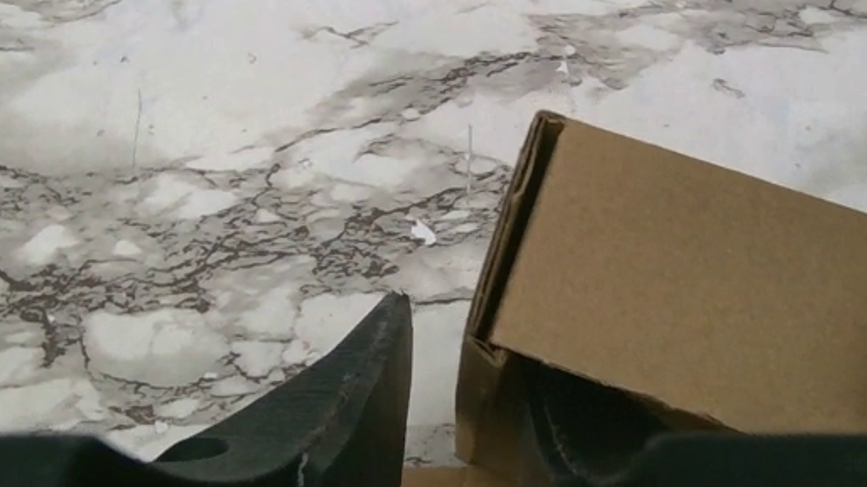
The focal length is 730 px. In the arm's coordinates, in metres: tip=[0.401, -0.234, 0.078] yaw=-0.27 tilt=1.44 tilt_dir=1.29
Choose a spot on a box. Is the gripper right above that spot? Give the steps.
Box: at (737, 300)
Going straight down, the gripper lands at: (446, 408)
Gap right in the image ≈ 0.031 m
Gap up in the image ≈ -0.027 m, after correcting for the viewing angle (in raw pixels, the point is above the landing spot)
Image right, in the arm's axes = (cos(yaw), sin(yaw)) = (cos(-0.27), sin(-0.27)) = (0.964, -0.267)
Image up, in the arm's axes = (-sin(yaw), cos(yaw)) = (0.267, 0.964)
Move = gap right × image right + gap up × image up = 0.031 × (0.964, -0.267) + (-0.027) × (0.267, 0.964) = (0.023, -0.034) m
Target = tip + move = (0.401, -0.234) + (0.023, -0.034) = (0.424, -0.268) m
Length of the move = √(0.023² + (-0.034)²) = 0.041 m
Lined up (within 0.02 m)? 0.041 ≥ 0.02, so no
